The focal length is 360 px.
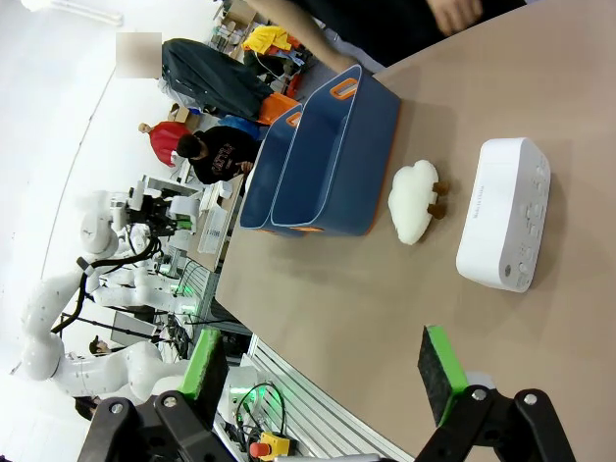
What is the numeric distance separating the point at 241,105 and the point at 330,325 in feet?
5.958

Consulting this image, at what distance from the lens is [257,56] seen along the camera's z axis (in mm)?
3490

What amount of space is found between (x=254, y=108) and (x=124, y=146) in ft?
10.317

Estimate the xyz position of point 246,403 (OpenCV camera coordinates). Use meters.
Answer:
(-0.188, 0.525, 0.984)

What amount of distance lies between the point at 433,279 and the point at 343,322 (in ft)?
0.581

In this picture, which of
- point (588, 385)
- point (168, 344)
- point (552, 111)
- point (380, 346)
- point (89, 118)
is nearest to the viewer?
point (588, 385)

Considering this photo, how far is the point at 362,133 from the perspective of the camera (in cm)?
51.7

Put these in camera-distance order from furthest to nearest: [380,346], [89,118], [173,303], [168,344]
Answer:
[89,118], [168,344], [173,303], [380,346]

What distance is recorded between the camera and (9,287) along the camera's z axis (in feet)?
11.017

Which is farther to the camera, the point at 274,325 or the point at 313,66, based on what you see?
the point at 313,66

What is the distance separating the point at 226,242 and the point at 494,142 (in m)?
1.869

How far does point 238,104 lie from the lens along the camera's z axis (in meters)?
2.054

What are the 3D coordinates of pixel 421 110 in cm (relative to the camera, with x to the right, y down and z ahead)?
(17.6, -18.9, 51.4)

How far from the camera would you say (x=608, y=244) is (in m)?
0.227

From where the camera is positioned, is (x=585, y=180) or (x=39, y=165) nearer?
(x=585, y=180)

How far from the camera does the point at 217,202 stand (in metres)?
2.403

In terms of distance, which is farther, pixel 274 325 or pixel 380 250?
pixel 274 325

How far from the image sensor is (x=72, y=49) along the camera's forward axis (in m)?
3.602

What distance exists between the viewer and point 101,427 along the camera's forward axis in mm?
76

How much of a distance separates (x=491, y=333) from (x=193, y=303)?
202.3cm

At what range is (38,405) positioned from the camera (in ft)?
8.983

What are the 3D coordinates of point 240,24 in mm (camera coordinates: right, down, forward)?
(-877, -2699, 4032)

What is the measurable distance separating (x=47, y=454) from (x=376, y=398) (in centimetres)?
373.9
